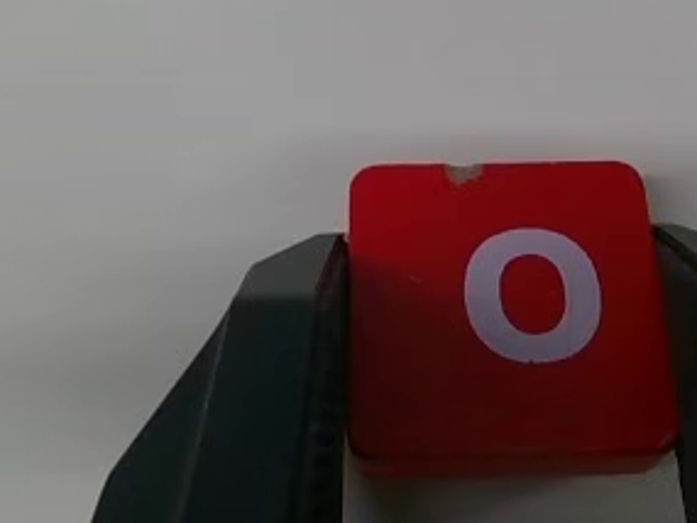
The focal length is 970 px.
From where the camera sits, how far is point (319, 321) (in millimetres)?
78

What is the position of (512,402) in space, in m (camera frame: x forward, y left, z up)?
(0.090, -0.015, -0.013)

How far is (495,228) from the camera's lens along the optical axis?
9.4cm

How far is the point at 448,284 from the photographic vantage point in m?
0.09

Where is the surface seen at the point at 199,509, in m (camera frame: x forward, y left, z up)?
(0.063, 0.009, -0.015)

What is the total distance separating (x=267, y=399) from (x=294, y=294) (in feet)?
0.04

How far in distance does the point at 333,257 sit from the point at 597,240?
26 mm

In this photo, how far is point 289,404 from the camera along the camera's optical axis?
0.225ft

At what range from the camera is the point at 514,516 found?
105 mm

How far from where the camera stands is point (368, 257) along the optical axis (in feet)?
0.31

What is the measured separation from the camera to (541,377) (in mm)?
90

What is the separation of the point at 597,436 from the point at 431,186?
0.03 m

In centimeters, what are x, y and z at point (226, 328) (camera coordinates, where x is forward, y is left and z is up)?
(7.6, 0.9, -0.5)

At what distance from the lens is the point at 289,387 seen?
0.229 ft

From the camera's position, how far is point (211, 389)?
70 mm
